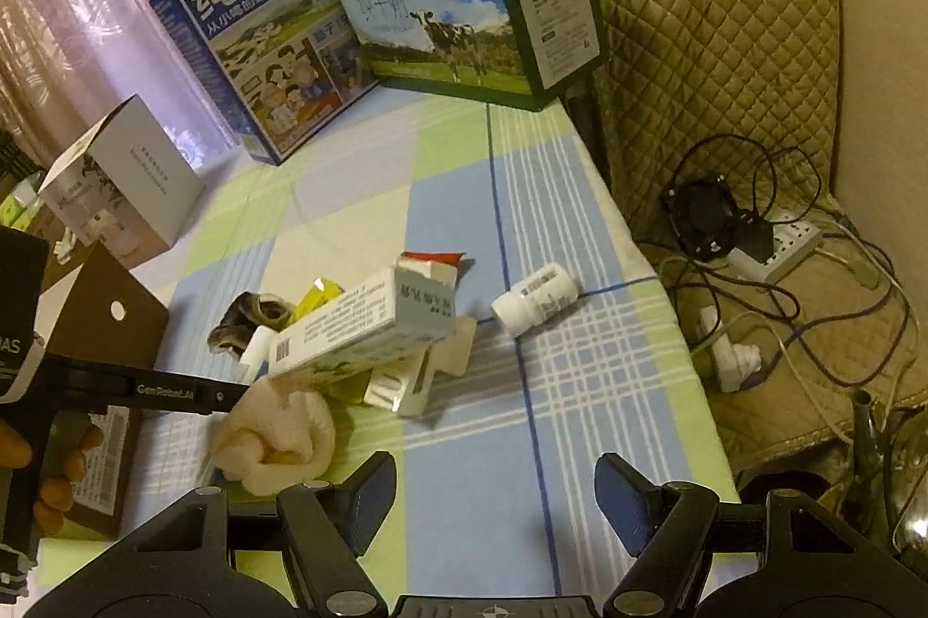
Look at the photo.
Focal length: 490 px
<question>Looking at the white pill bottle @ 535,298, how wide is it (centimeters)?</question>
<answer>About 2.7 centimeters.</answer>
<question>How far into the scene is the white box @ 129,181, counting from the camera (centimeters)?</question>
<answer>I'd estimate 43.9 centimeters.</answer>
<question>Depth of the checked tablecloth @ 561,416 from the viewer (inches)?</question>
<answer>About 10.1 inches.</answer>
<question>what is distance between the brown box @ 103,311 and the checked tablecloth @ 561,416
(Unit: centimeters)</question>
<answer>Roughly 39.9 centimeters in a straight line.</answer>
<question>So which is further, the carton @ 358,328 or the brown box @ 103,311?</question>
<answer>The brown box lies farther out.</answer>
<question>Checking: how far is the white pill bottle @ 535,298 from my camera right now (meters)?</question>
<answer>Approximately 0.279 meters.</answer>
